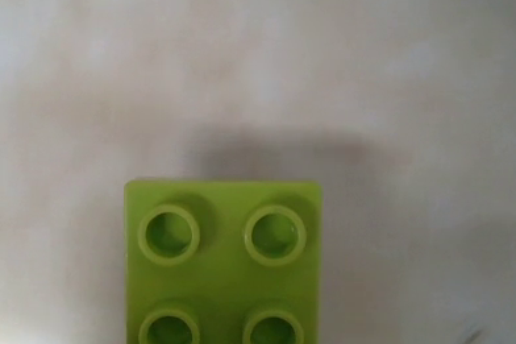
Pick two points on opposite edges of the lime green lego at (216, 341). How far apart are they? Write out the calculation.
Physical size ≈ 3.0 cm
Edges: (128, 341), (316, 341)
Apparent size = 316 − 128 = 188 px
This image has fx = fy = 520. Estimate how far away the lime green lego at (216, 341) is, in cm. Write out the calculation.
Depth = focal length × physical size / apparent size = 520 × 3.0 / 188 = 8.3 cm
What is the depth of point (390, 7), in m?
0.108
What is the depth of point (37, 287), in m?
0.110
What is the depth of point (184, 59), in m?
0.109
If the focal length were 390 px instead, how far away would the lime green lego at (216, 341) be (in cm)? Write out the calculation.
Depth = focal length × physical size / apparent size = 390 × 3.0 / 188 = 6.2 cm
